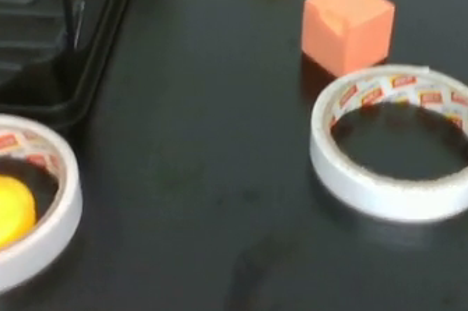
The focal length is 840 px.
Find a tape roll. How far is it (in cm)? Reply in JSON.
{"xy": [386, 198], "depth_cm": 43.2}
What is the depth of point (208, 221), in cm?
42.1
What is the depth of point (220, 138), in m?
0.467
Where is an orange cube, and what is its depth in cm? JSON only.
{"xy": [348, 21], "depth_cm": 50.0}
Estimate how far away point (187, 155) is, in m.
0.455
